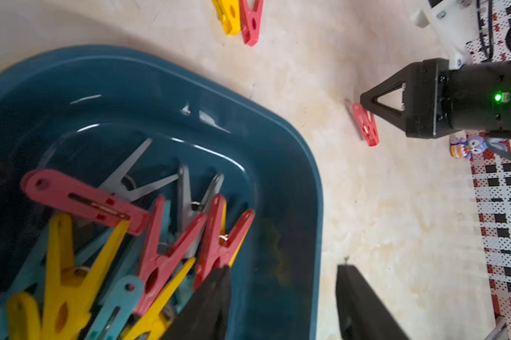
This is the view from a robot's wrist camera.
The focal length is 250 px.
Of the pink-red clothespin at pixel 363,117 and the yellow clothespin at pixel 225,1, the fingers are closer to the yellow clothespin.
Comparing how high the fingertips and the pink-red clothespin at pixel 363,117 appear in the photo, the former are lower.
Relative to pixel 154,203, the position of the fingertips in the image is lower.
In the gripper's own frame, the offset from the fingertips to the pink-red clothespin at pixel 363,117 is 10 centimeters to the right, 3 centimeters down and 23 centimeters forward.
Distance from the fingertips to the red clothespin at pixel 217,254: 7 centimeters.
